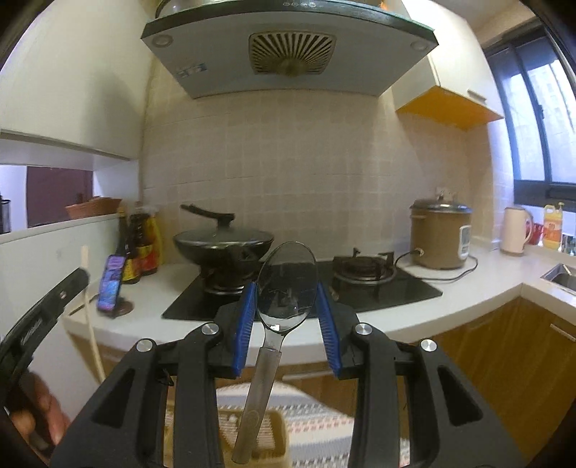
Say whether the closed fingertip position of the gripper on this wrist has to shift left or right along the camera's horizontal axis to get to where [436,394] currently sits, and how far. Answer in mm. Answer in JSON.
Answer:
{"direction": "right", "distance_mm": 45}

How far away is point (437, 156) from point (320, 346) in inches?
43.25

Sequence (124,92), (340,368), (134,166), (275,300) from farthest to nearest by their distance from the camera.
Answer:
(134,166)
(124,92)
(275,300)
(340,368)

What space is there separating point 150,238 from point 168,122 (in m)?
0.531

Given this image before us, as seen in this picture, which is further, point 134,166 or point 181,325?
point 134,166

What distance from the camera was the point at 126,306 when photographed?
452mm

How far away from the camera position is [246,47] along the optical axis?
54.3 cm

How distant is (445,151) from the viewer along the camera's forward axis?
2.972 feet

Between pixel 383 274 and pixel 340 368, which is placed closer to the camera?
pixel 340 368

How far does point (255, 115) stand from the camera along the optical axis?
2.770 ft

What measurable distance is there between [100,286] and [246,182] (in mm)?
669

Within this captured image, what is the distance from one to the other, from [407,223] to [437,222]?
325 millimetres

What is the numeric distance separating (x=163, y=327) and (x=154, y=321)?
4.0cm

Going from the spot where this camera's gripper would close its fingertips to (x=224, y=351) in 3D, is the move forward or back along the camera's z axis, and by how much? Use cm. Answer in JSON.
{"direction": "back", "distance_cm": 6.0}

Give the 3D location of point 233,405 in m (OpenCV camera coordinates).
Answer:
(-0.097, 0.315, 0.309)

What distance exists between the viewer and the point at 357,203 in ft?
3.044

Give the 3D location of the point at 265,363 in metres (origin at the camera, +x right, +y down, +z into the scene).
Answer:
(-0.013, 0.076, 0.114)

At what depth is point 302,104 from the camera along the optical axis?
0.847 meters

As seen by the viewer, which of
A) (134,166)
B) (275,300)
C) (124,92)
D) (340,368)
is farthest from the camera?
(134,166)

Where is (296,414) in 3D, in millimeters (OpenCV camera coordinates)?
(16, 314, 292)

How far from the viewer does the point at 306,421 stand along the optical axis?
27.4cm

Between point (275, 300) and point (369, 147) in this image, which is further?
point (369, 147)

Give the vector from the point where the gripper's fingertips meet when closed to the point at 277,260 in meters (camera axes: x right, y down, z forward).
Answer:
(-0.006, -0.021, 0.001)

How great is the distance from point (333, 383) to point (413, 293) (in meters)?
0.310

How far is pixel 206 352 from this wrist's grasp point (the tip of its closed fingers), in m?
0.070

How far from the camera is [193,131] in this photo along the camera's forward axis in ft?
2.746

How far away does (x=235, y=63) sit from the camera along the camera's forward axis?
2.071 feet
